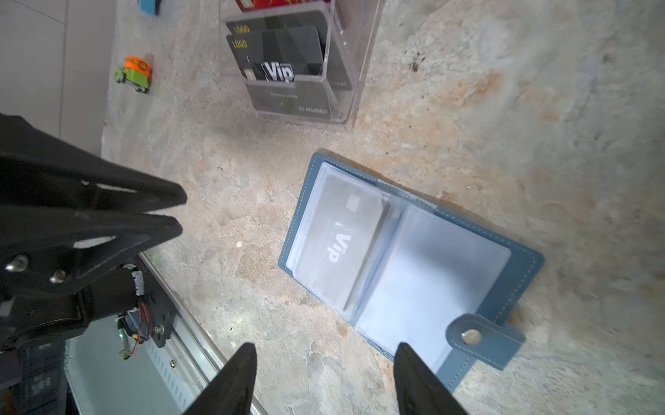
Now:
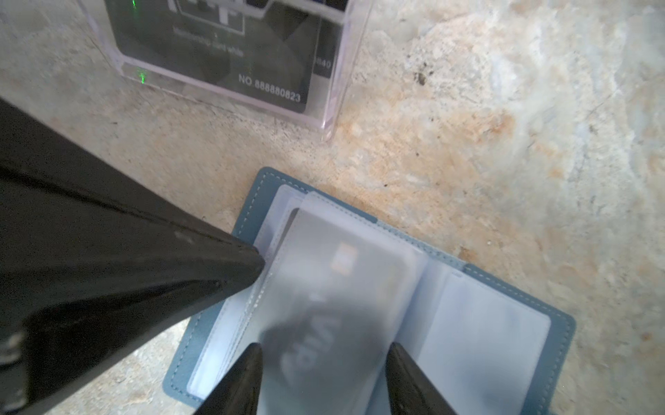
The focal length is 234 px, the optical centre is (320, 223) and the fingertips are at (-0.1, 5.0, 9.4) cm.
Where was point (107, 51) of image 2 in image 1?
[251, 110]
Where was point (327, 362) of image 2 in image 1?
[344, 259]
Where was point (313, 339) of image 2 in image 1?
[337, 246]
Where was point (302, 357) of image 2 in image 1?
[332, 255]
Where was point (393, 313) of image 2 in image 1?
[381, 234]
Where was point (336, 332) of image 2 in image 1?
[348, 243]
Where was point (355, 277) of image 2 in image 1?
[358, 213]
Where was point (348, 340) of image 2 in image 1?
[355, 248]
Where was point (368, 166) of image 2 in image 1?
[375, 142]
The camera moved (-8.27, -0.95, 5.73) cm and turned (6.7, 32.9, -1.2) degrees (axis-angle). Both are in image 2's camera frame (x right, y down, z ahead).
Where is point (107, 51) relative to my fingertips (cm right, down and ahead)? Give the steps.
Same point in image 1: (251, 110)
Lens distortion: small
Without the rotation = (251, 110) rotated by (-6.7, -32.9, 1.2) degrees = (65, 98)
Disparity in y = 98 - 51 = 47 px
Pixels from centre = 98 - 223 = -125 px
Depth = (focal length * move down - pixels from centre * move ahead) / disparity = (234 * (-0.95) - (-125) * 5.73) / 47 = (-222.3 - (-716.25)) / 47 = 493.95 / 47 = 10.5 cm
Right of the camera ~ -9.5 cm
Down from the camera ~ -7.3 cm
From the fingertips = (right, down, depth) - fingertips = (-9.5, -7.3, 10.5) - (-0.1, 5.0, 9.4) = (-9.4, -12.3, 1.1) cm
Between the fingers? no
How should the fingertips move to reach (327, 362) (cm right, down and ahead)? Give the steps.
Same point in image 1: (344, 259)
Lens distortion: small
Without the rotation = (344, 259) rotated by (-6.7, -32.9, 1.2) degrees = (198, 294)
Disparity in x = 198 - 327 = -129 px
Pixels from centre = 198 - 320 = -122 px
Depth = (focal length * move right - pixels from centre * move ahead) / disparity = (234 * (-8.27) - (-122) * 5.73) / (-129) = (-1935.18 - (-699.06)) / (-129) = -1236.12 / (-129) = 9.6 cm
Right of the camera ~ 0.3 cm
Down from the camera ~ 5.3 cm
From the fingertips = (right, down, depth) - fingertips = (0.3, 5.3, 9.6) - (-0.1, 5.0, 9.4) = (0.4, 0.3, 0.2) cm
Between the fingers? yes
